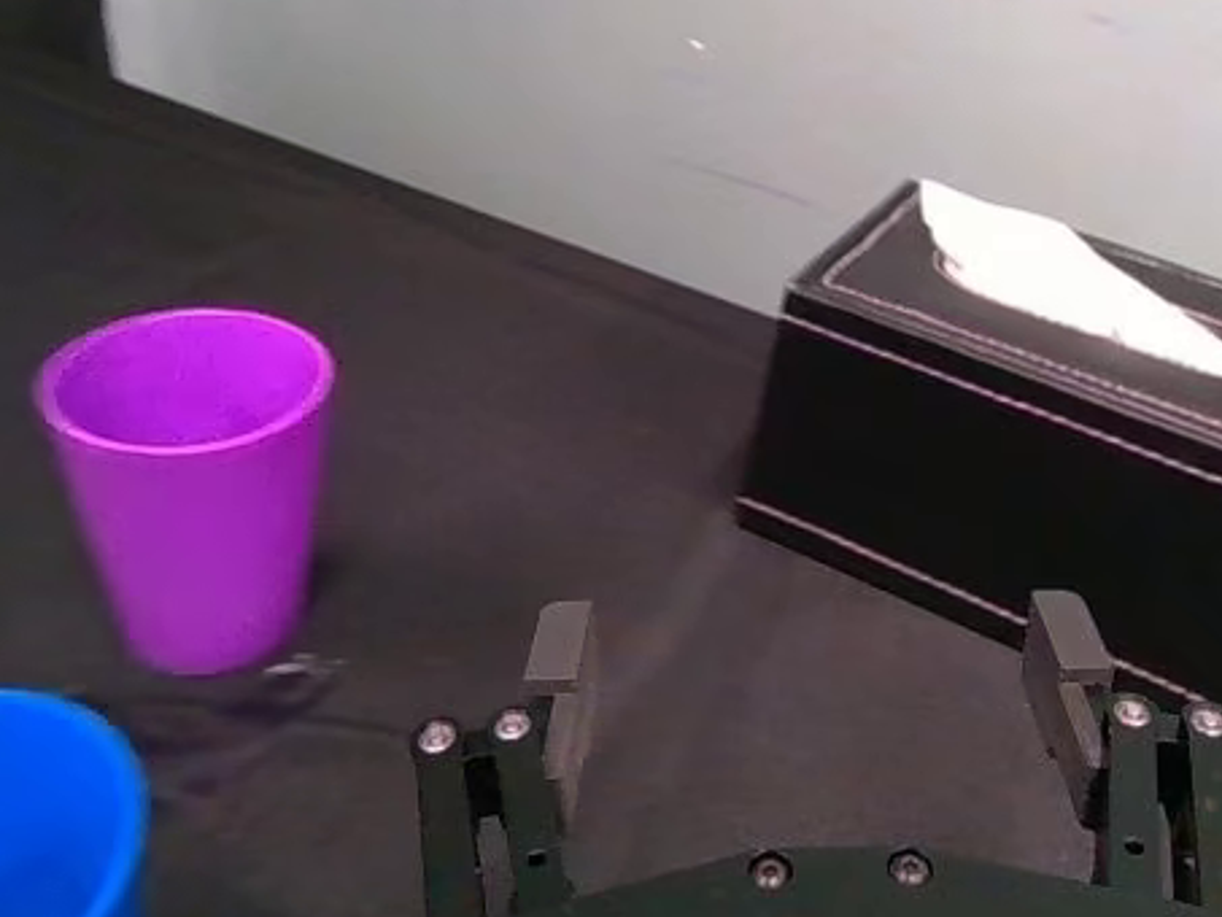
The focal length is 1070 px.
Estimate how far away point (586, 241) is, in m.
0.856
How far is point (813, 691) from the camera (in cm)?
31.0
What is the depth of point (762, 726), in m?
0.296
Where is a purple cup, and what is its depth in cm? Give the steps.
Pixel: (184, 416)
Opposite edges: (160, 312), (277, 645)
Size in the image = sqrt((277 - 160)^2 + (645 - 312)^2) = 353 px
Physical size: about 9.5 cm
Depth = focal length * physical size / size in the image = 1070 * 9.5 / 353 = 28.8 cm
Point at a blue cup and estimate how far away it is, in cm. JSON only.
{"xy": [6, 791], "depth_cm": 18.1}
